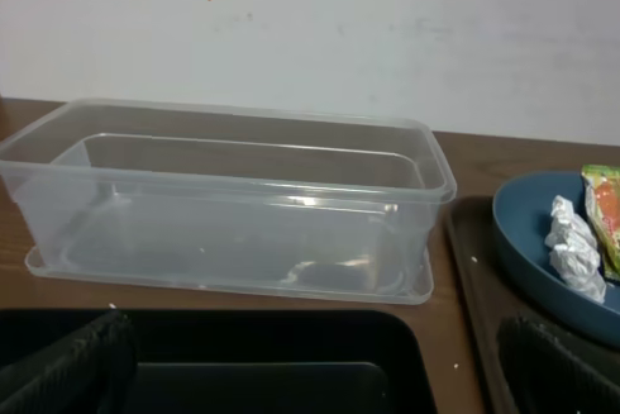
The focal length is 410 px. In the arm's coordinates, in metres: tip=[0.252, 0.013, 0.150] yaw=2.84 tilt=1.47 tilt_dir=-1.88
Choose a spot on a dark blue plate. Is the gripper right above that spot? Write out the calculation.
Dark blue plate: pixel (619, 322)
Spot straight below the gripper: below the image
Error right in the image ~ 0.203 m
Error up in the image ~ 0.115 m
Image right, in the arm's axes = (cos(yaw), sin(yaw)) = (cos(2.84), sin(2.84)) = (-0.955, 0.297)
Image up, in the arm's axes = (-sin(yaw), cos(yaw)) = (-0.297, -0.955)
Move = error right * image right + error up * image up = 0.203 * (-0.955, 0.297) + 0.115 * (-0.297, -0.955) = (-0.228, -0.050) m
Target = tip + move = (0.252, 0.013) + (-0.228, -0.050) = (0.024, -0.037) m
Length of the move = sqrt((-0.228)**2 + (-0.050)**2) = 0.233 m
Lined up (within 0.02 m)? 0.233 >= 0.02, so no
